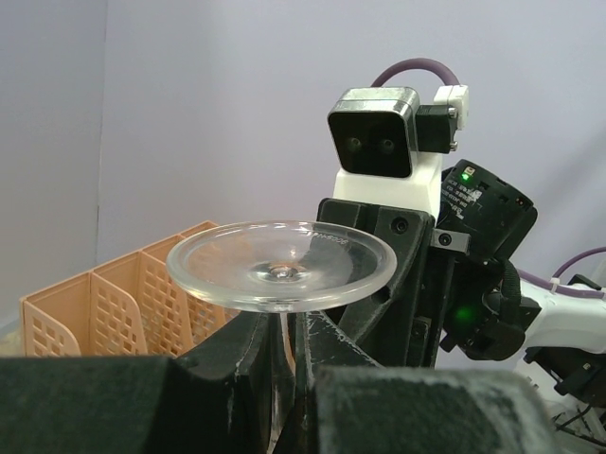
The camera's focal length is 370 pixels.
extra camera distance point (1, 341) compared to point (374, 146) = 46.2 cm
far object point (368, 126) vs point (103, 67) = point (103, 67)
closest between point (256, 192) and point (548, 375) = point (548, 375)
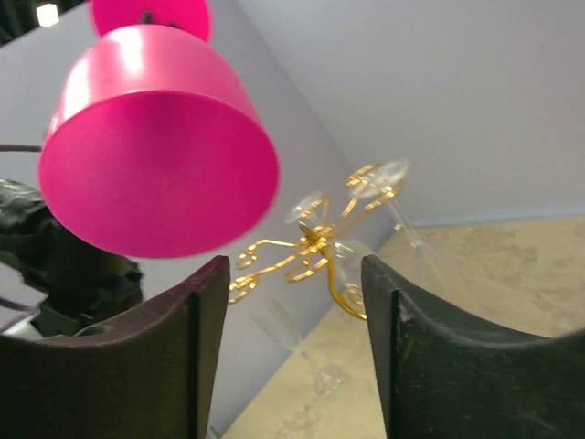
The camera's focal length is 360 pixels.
far object point (378, 145) vs point (21, 128) = point (378, 145)
closest between point (253, 74) and point (115, 168) = point (115, 168)
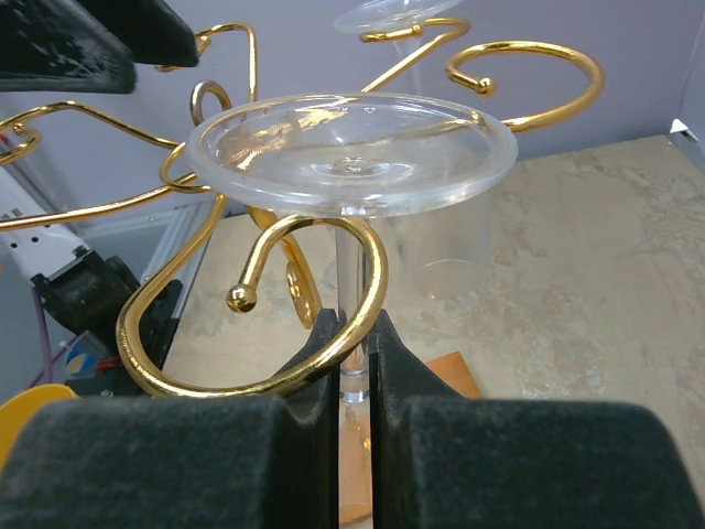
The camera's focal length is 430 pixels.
far object point (335, 82) vs point (88, 235) = point (88, 235)
closest between point (444, 84) and point (646, 395) = point (646, 395)
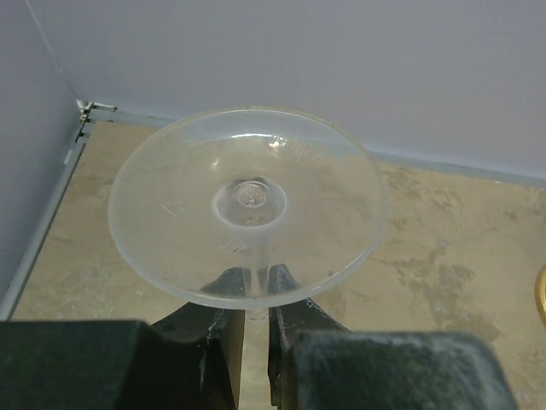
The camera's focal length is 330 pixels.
far object point (34, 313) vs point (152, 53) = point (152, 53)
closest between point (100, 254) and point (514, 274) = point (100, 254)
